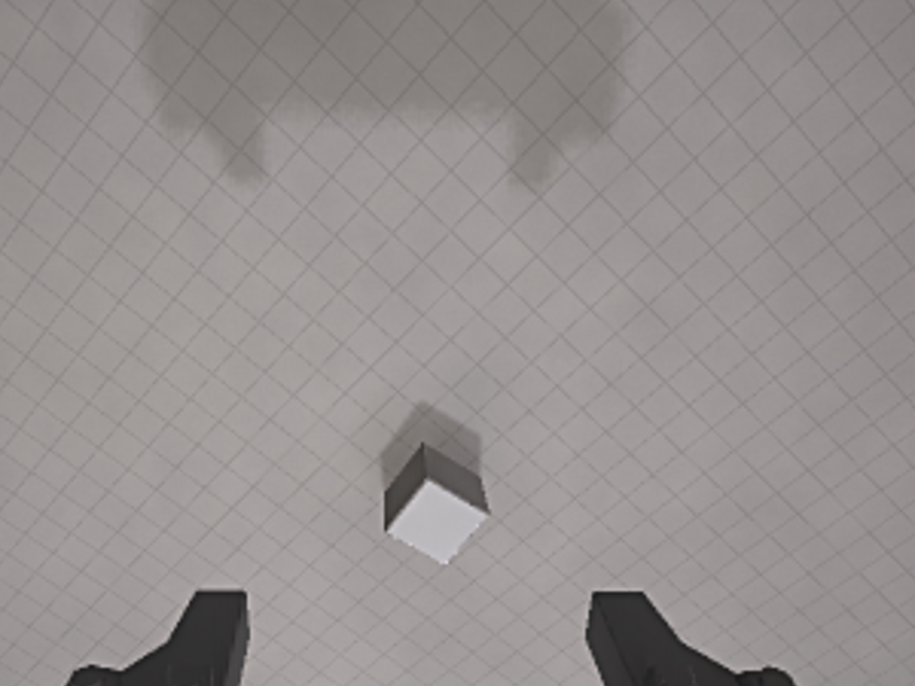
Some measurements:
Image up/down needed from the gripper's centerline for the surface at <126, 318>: up
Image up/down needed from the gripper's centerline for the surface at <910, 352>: up
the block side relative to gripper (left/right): right
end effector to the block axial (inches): 3.0
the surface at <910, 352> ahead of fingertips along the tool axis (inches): 3.8
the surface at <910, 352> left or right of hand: right
